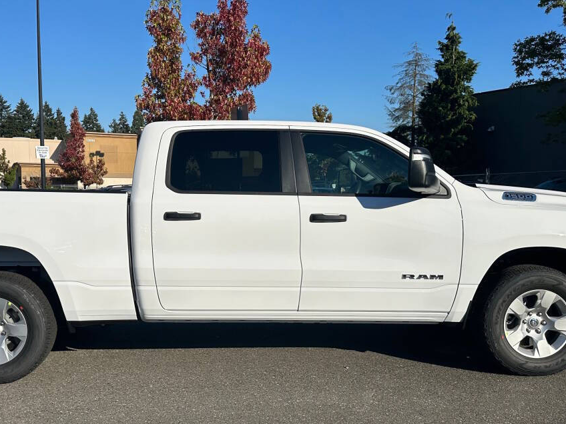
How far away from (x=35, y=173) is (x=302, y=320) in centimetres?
6542

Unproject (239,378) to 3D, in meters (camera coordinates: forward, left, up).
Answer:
(4.92, 0.33, -1.29)

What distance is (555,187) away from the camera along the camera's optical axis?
18481mm

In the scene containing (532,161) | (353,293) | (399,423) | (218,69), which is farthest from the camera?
(532,161)

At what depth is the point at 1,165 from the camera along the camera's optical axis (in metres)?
65.9

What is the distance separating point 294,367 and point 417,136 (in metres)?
32.2

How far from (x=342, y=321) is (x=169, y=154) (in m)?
1.87

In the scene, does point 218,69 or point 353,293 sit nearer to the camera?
point 353,293

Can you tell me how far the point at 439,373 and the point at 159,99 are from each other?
15947 mm

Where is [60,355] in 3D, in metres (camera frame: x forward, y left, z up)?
(5.55, 1.98, -1.27)

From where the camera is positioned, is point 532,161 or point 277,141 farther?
point 532,161

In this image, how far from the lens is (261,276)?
15.9 feet

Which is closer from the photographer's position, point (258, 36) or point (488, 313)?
point (488, 313)

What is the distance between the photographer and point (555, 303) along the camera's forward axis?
16.8 feet

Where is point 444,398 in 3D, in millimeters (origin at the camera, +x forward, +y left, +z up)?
(4584, -1136, -1316)

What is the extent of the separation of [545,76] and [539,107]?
7377mm

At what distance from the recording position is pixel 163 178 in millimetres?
4880

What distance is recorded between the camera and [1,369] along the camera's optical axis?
466 cm

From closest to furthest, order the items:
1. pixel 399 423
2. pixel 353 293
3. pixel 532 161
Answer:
pixel 399 423, pixel 353 293, pixel 532 161

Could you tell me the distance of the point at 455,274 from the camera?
5.01 metres

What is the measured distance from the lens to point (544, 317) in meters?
5.10

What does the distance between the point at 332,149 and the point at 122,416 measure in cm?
255

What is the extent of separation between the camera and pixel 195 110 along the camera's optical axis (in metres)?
19.6
